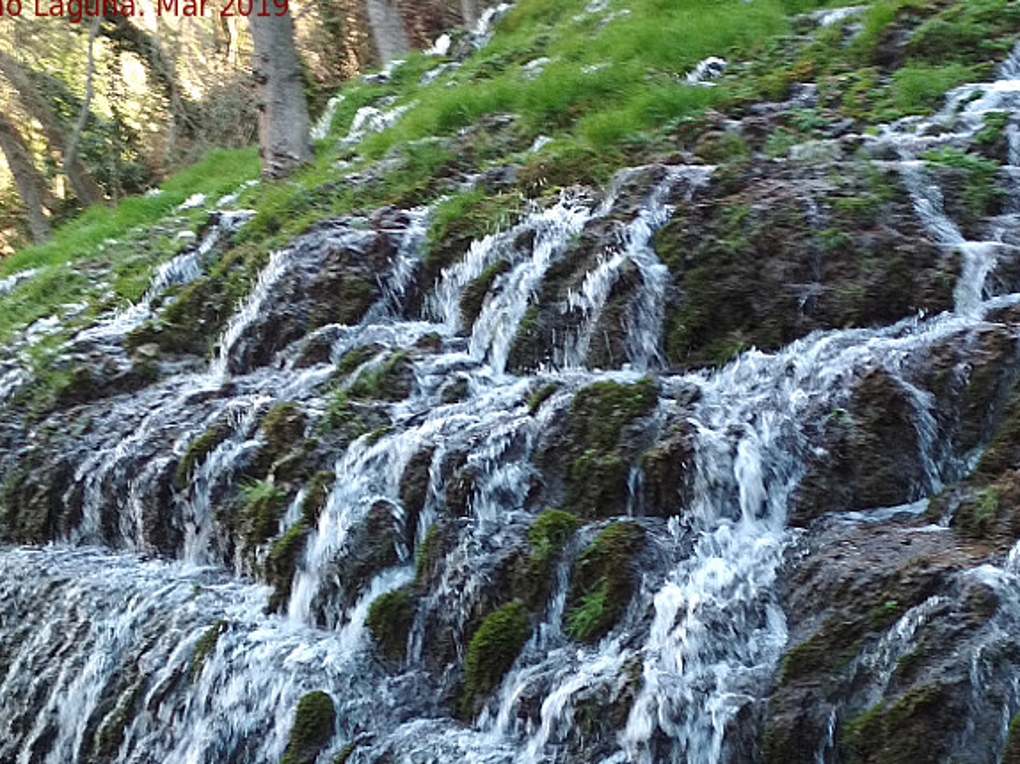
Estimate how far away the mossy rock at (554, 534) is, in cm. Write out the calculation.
Edges: (565, 511), (532, 558)
Physical size: about 28.6 cm
Apparent size = sqrt((565 - 532)^2 + (558 - 511)^2) = 57 px
Focal length: about 1310 px
Distance = focal length * physical size / apparent size = 1310 * 28.6 / 57 = 657.3 cm
